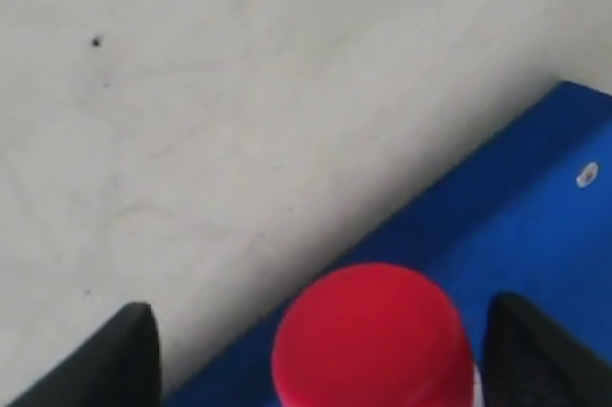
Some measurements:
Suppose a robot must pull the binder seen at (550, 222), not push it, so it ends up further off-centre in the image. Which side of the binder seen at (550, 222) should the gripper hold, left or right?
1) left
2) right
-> 2)
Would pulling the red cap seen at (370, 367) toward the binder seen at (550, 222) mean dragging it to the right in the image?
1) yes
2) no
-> 1)
